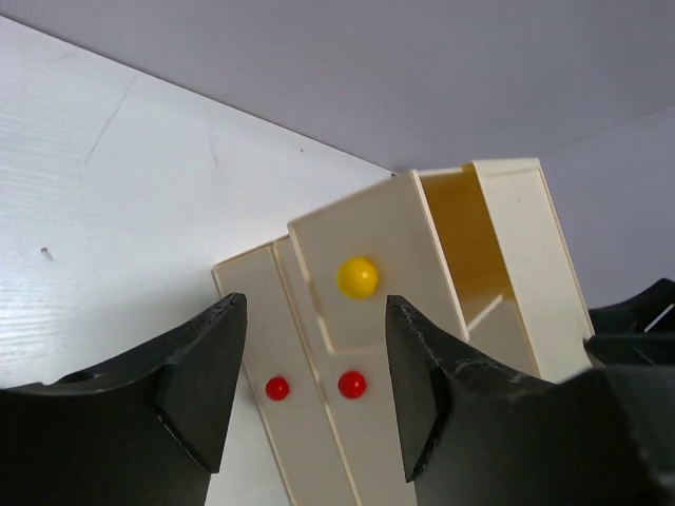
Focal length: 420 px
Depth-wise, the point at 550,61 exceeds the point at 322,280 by 0.227m.
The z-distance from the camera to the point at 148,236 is 0.327m.
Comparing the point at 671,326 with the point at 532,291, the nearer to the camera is the point at 532,291.
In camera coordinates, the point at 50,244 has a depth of 0.274m.
